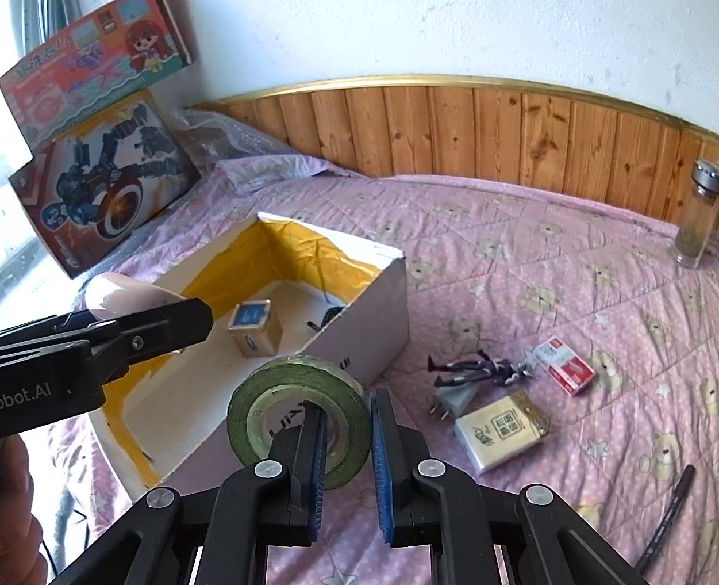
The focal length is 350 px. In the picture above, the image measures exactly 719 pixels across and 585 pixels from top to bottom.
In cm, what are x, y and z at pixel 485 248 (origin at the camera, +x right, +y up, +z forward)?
(19.3, 6.9, 51.7)

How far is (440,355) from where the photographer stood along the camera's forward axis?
0.376 meters

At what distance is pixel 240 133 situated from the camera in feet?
2.619

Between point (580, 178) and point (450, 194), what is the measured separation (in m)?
0.264

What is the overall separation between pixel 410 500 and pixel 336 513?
0.777ft

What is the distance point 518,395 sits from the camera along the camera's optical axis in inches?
11.62

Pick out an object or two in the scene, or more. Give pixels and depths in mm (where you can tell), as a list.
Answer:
- figurine [481,370]: 321 mm
- tissue pack [504,436]: 268 mm
- plug [449,402]: 312 mm
- glass bottle [699,215]

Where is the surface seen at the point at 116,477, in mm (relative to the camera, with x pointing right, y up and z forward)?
(-162, -123, 172)

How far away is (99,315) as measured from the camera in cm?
13.1

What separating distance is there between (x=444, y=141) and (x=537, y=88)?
8.71 inches

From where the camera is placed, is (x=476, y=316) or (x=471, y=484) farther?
(x=476, y=316)

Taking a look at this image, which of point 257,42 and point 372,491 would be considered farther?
point 257,42

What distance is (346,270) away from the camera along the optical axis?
40.0cm

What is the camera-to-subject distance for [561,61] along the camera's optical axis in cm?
44.1

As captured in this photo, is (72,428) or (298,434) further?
(72,428)

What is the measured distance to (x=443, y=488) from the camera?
69 mm

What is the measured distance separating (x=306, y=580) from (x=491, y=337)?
31.3 centimetres

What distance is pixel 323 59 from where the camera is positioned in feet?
2.108
